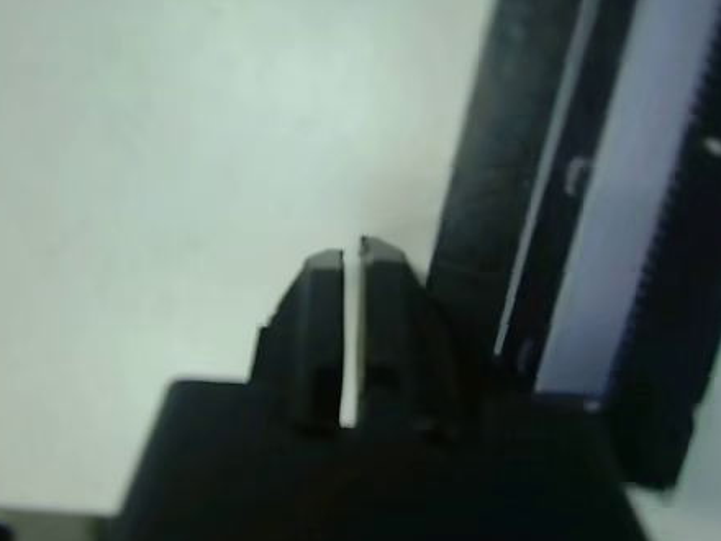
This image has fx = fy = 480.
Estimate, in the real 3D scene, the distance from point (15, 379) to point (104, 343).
Just about 3.5 centimeters.
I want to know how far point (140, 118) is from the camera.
13.2 centimeters.
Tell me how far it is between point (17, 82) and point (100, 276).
Estimated: 6.0 centimeters.
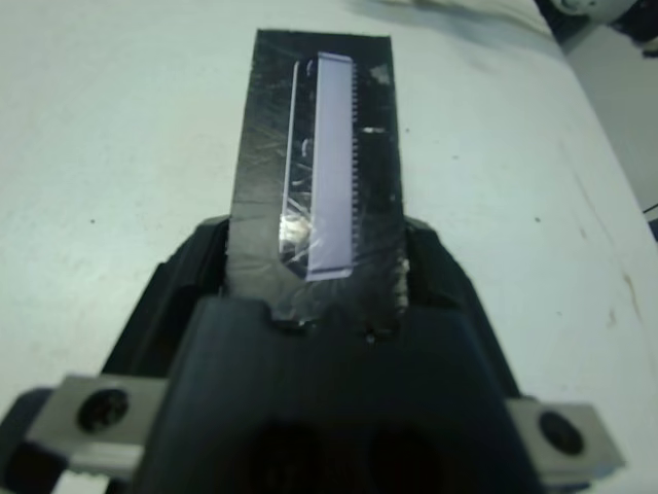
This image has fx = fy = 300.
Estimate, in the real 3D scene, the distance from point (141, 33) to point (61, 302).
Just about 21.2 centimeters.
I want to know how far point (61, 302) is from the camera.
14.7 centimeters.
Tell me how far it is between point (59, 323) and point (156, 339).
Estimated: 11.9 centimeters.
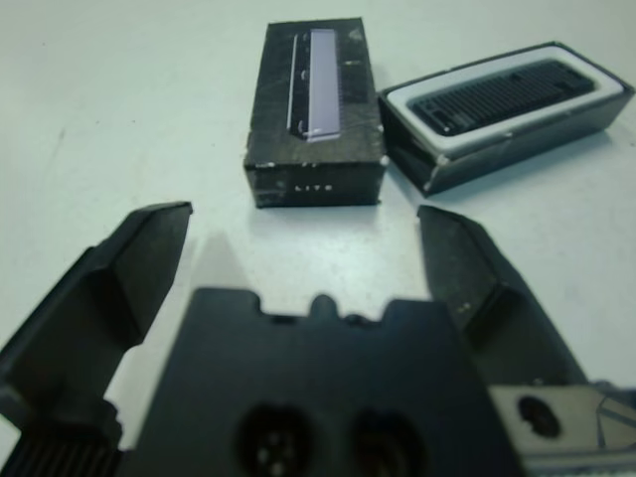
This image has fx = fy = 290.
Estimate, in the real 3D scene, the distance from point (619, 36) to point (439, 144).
Just about 19.1 centimeters.
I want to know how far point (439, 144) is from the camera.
10.8 centimeters.
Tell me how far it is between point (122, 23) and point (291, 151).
Estimated: 21.5 centimeters.
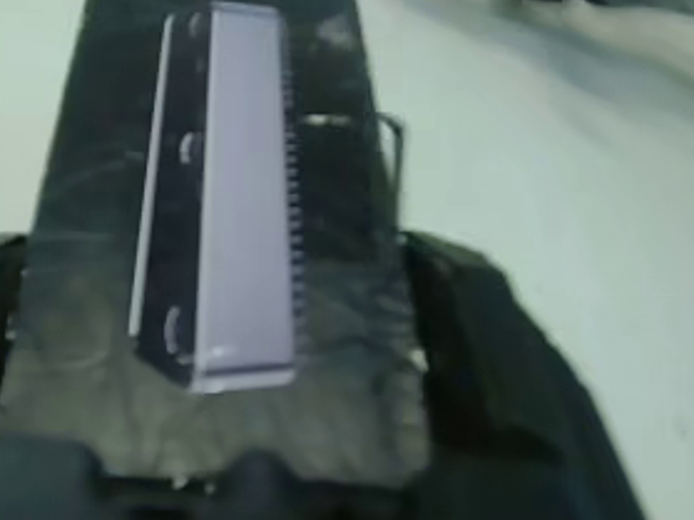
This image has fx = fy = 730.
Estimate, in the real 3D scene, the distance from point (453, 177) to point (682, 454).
Just about 11.0 centimeters.
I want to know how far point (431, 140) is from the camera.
27.9 centimeters.
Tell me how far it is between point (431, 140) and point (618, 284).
Estimated: 8.1 centimeters.
